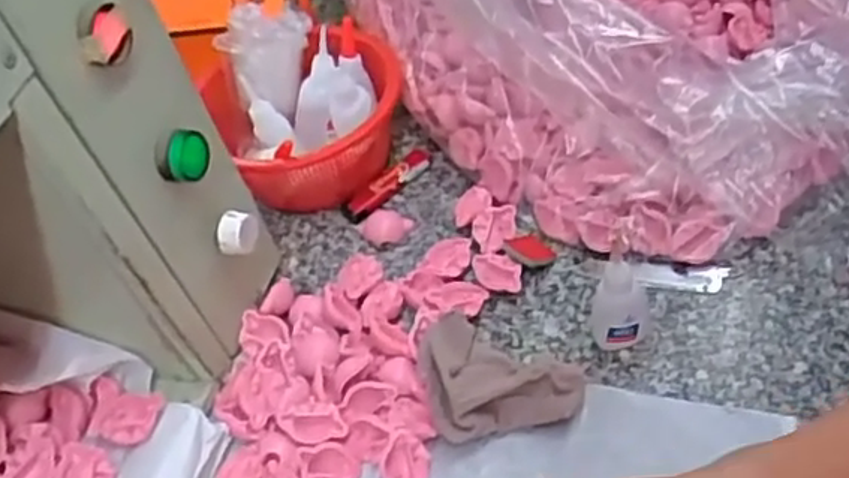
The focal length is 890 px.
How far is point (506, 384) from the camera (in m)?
0.491
